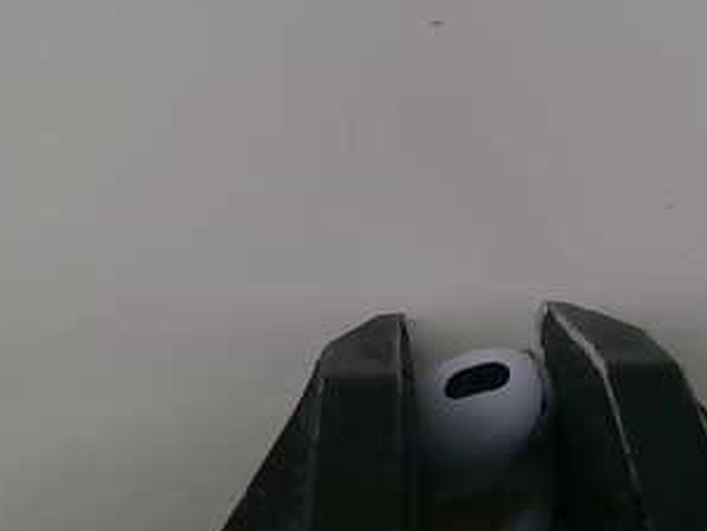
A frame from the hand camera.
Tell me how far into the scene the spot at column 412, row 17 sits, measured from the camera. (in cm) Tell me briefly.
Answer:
The spot at column 412, row 17 sits 12.6cm from the camera.
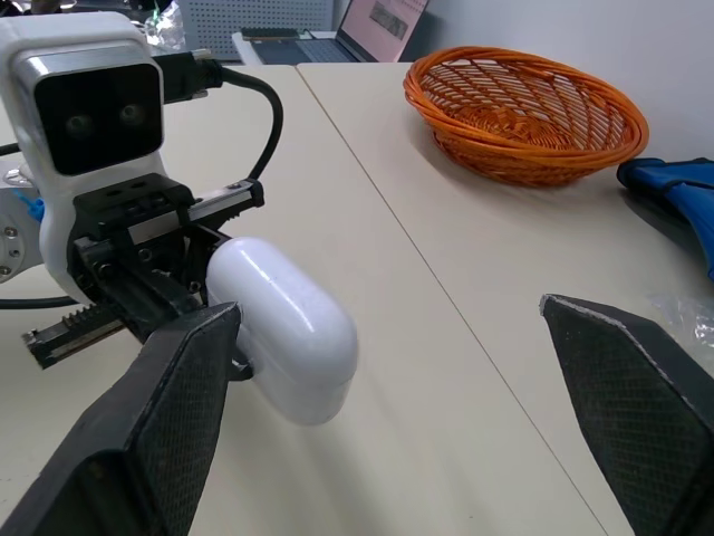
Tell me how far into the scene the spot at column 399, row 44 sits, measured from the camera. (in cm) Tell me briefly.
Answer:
The spot at column 399, row 44 sits 93.4cm from the camera.
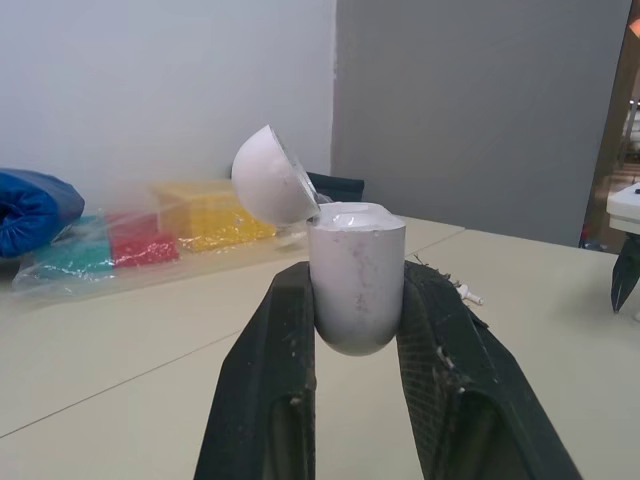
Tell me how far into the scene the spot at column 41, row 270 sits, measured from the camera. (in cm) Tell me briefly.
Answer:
The spot at column 41, row 270 sits 39.3cm from the camera.
